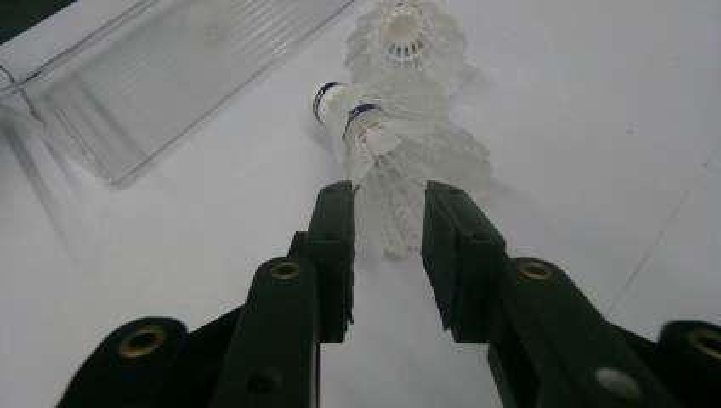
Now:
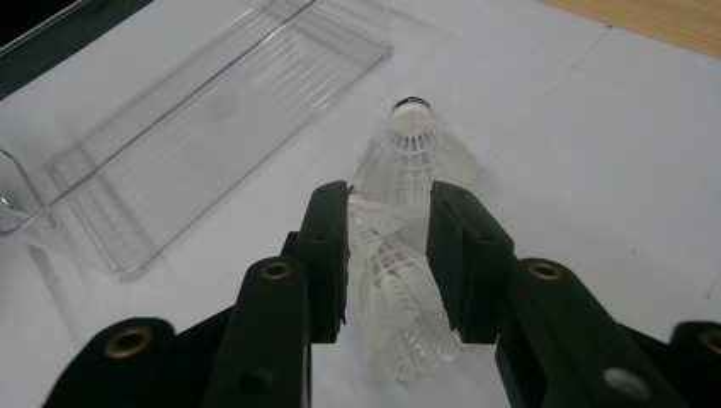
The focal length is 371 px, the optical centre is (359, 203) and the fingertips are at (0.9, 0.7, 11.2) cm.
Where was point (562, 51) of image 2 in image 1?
out of view
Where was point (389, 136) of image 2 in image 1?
[381, 41]
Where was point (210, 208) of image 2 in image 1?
[201, 119]
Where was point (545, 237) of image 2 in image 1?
[537, 126]
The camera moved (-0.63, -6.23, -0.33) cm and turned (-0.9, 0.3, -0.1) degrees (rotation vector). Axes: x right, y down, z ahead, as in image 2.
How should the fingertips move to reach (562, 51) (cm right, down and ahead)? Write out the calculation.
In image 1: out of view, so can't triangulate
Depth by eye ≈ 25.8 cm
Right of the camera ≈ 14.2 cm
Down from the camera ≈ -10.7 cm
Offset = (right, down, depth) - fingertips = (14.2, -10.7, 25.8) - (0.9, 0.7, 11.2) = (13.3, -11.4, 14.6) cm
Between the fingers? no
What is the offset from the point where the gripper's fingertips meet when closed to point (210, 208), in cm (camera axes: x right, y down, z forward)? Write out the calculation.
In image 1: (201, 119)
Lens distortion: small
Without the rotation = (201, 119) rotated by (0.9, -0.3, 0.1) degrees = (198, 112)
Parallax in y = 112 - 208 = -96 px
Pixels from centre = 112 - 203 = -91 px
Depth = (focal length * move down - pixels from centre * move ahead) / parallax = (371 * (-6.23) - (-91) * (-0.33)) / (-96) = (-2311.33 - 30.03) / (-96) = -2341.36 / (-96) = 24.4 cm
Right of the camera = (x - centre x) * depth / focal length = (210 - 359) * 24.4 / 371 = -9.8 cm
Down from the camera = (y - centre y) * depth / focal length = (208 - 203) * 24.4 / 371 = 0.3 cm
Offset = (right, down, depth) - fingertips = (-9.8, 0.3, 24.4) - (0.9, 0.7, 11.2) = (-10.7, -0.4, 13.2) cm
Between the fingers? no
